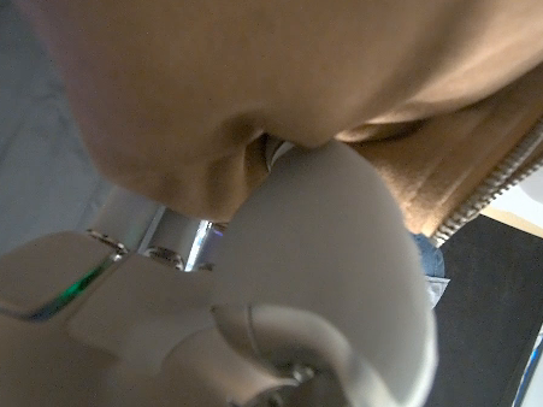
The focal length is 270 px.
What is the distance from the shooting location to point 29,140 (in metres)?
0.55

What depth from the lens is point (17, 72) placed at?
490 mm

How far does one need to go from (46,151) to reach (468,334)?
1.95 meters

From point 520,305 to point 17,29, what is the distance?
7.050ft

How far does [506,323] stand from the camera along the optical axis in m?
1.45

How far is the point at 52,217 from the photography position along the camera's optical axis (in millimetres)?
642

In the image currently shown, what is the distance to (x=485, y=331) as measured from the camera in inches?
57.75

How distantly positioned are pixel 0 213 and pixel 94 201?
0.20 m

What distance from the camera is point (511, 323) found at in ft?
4.75

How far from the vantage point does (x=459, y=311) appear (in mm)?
1499

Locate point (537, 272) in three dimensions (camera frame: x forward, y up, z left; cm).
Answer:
(145.6, -33.0, -136.1)

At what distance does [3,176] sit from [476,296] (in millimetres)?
1984

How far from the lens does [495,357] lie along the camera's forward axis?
1.45 metres

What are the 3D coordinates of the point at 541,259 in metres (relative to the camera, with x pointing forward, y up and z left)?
(1.459, -0.267, -1.381)
